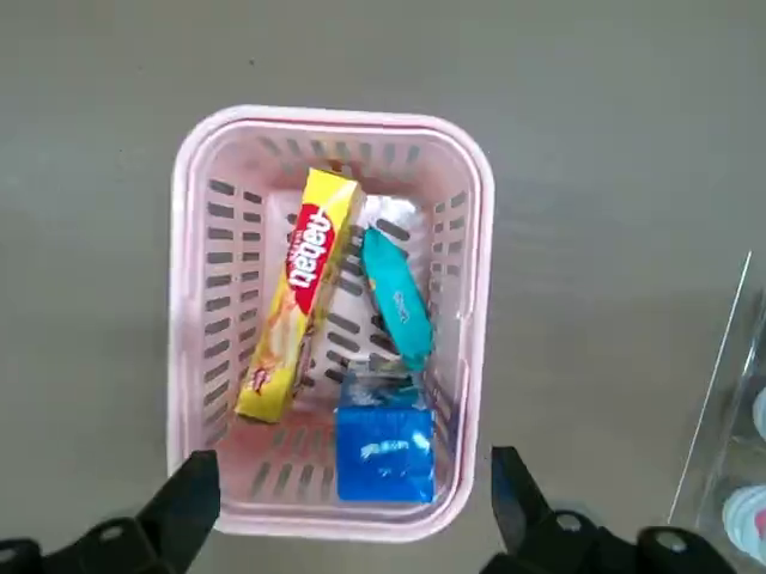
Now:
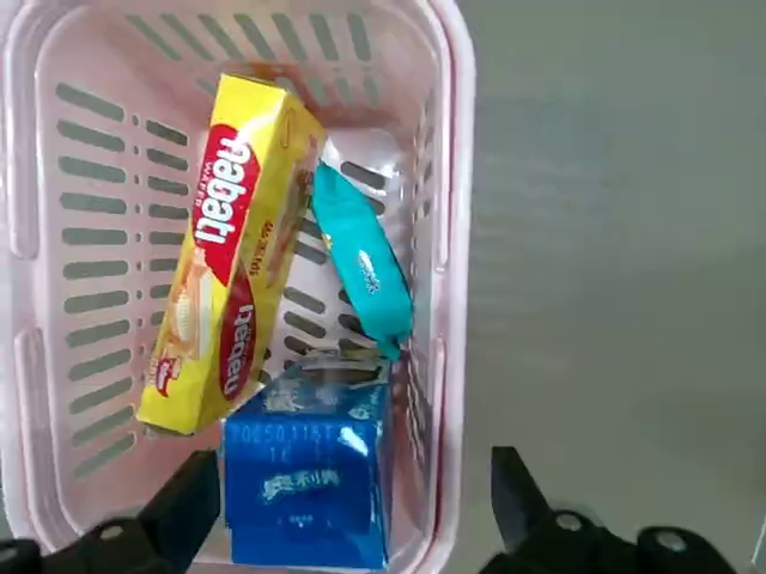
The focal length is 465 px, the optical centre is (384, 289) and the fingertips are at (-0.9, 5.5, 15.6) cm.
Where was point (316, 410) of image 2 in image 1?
[391, 404]
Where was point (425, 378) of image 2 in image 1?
[449, 384]
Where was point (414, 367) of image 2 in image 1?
[436, 376]
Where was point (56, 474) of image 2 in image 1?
[198, 443]
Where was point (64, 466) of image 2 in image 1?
[201, 439]
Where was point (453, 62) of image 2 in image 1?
[480, 183]
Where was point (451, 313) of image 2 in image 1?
[474, 344]
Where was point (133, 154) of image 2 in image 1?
[237, 218]
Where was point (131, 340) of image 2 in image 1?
[230, 353]
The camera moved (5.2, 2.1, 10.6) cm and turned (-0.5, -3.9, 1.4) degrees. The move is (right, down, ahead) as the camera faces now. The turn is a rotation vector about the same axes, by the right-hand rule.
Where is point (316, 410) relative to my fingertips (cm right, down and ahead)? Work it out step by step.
Match in image 1: (391, 404)
Lens distortion: small
Without the rotation = (391, 404) rotated by (0.5, 3.9, -1.4) degrees = (425, 400)
Disparity in x = 425 − 316 = 109 px
Pixels from centre = 425 − 384 = 41 px
Depth = (focal length × move right − pixels from centre × move ahead) ÷ disparity = (465 × 5.2 − 41 × 10.6) ÷ 109 = (2418 − 434.6) ÷ 109 = 1983.4 ÷ 109 = 18.2 cm
Right of the camera = (x − centre x) × depth ÷ focal length = (316 − 384) × 18.2 ÷ 465 = -2.7 cm
Down from the camera = (y − centre y) × depth ÷ focal length = (410 − 289) × 18.2 ÷ 465 = 4.7 cm
From the fingertips = (right, down, depth) − fingertips = (-2.7, 4.7, 18.2) − (-0.9, 5.5, 15.6) = (-1.8, -0.8, 2.6) cm
Between the fingers? no
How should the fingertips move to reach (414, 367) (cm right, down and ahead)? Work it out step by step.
Match in image 1: (436, 376)
Lens distortion: small
Without the rotation = (436, 376) rotated by (0.5, 3.9, -1.4) degrees = (470, 371)
Disparity in x = 470 − 414 = 56 px
Pixels from centre = 470 − 384 = 86 px
Depth = (focal length × move right − pixels from centre × move ahead) ÷ disparity = (465 × 5.2 − 86 × 10.6) ÷ 56 = (2418 − 911.6) ÷ 56 = 1506.4 ÷ 56 = 26.9 cm
Right of the camera = (x − centre x) × depth ÷ focal length = (414 − 384) × 26.9 ÷ 465 = 1.7 cm
Down from the camera = (y − centre y) × depth ÷ focal length = (367 − 289) × 26.9 ÷ 465 = 4.5 cm
From the fingertips = (right, down, depth) − fingertips = (1.7, 4.5, 26.9) − (-0.9, 5.5, 15.6) = (2.6, -1.0, 11.3) cm
Between the fingers? no
